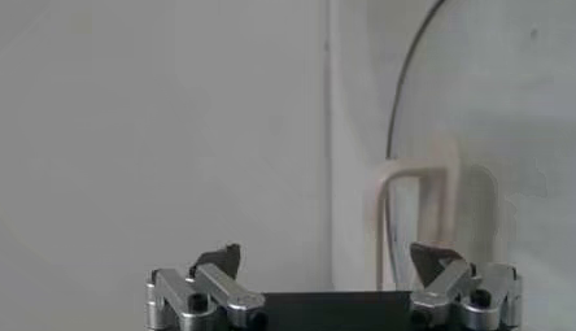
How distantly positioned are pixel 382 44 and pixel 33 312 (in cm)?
60.6

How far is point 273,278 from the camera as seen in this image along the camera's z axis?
0.68m

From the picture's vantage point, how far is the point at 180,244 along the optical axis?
641mm

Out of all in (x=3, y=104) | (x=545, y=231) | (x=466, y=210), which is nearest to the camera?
(x=545, y=231)

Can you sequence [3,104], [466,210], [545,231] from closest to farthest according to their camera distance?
[545,231]
[466,210]
[3,104]

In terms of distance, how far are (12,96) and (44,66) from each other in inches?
2.27

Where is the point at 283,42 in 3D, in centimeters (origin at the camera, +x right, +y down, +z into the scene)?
(-0.6, -17.3, 59.8)

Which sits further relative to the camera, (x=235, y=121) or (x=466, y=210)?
(x=235, y=121)

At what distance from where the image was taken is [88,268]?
627 mm

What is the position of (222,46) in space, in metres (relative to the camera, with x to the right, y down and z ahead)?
(-0.090, -0.164, 0.588)

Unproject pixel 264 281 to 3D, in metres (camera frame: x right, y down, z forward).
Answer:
(-0.037, 0.180, 0.675)

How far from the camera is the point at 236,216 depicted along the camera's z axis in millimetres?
644

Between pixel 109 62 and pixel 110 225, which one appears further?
pixel 110 225

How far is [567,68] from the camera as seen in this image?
18.4 cm

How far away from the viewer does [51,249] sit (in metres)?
0.61

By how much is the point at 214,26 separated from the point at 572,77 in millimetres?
482

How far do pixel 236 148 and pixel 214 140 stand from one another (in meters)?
0.03

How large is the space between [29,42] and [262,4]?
12.04 inches

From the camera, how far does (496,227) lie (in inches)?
9.37

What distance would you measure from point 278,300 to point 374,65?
31.0 cm

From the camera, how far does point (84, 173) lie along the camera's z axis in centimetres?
59.8

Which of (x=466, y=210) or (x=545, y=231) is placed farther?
(x=466, y=210)

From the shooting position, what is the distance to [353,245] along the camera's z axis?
0.54m
